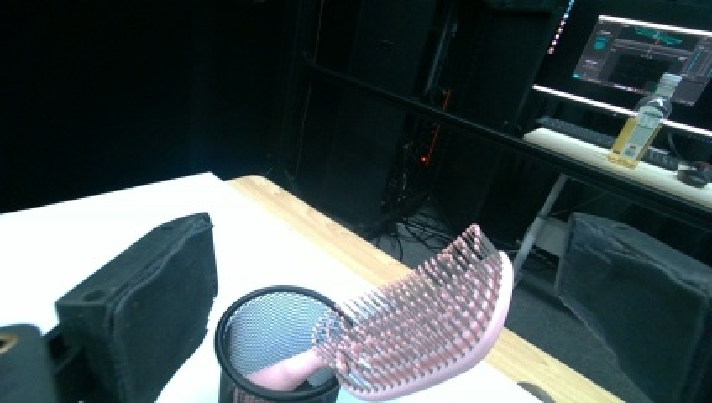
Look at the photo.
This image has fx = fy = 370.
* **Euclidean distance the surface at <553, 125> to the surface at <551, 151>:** 0.403 meters
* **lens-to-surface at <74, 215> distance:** 0.433 meters
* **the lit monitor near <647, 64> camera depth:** 1.192 meters
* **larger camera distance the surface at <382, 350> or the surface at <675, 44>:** The surface at <675, 44>
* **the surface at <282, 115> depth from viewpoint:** 1.417 meters
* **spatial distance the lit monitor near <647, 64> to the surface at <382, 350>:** 1.473 meters
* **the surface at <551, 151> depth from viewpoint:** 0.943 meters
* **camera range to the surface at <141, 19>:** 1.017 meters
